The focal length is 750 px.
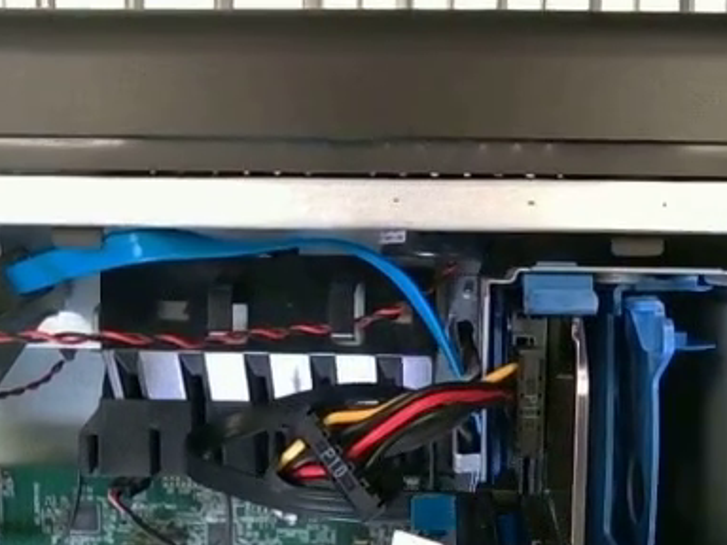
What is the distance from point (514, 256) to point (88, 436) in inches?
6.17

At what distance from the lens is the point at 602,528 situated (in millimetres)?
204

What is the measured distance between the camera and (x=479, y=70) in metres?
0.156

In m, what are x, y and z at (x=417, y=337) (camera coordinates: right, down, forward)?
(0.017, 0.020, 0.227)

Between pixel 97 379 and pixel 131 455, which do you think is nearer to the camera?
pixel 131 455

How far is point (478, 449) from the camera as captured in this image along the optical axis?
22.7cm

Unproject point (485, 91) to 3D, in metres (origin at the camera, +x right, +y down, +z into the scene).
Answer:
(0.026, -0.038, 0.156)

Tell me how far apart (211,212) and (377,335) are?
3.17 inches

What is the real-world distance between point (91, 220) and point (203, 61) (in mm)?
42

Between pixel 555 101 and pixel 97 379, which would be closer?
pixel 555 101

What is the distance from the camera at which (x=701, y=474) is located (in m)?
0.211

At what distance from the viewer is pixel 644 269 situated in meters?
0.167

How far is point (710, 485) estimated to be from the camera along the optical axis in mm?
207

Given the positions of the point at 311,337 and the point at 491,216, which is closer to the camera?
the point at 491,216

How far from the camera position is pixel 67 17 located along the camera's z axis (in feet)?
0.569

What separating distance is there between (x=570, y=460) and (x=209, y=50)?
124mm

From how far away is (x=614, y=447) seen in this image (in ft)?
0.690

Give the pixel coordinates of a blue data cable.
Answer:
[224, 248]
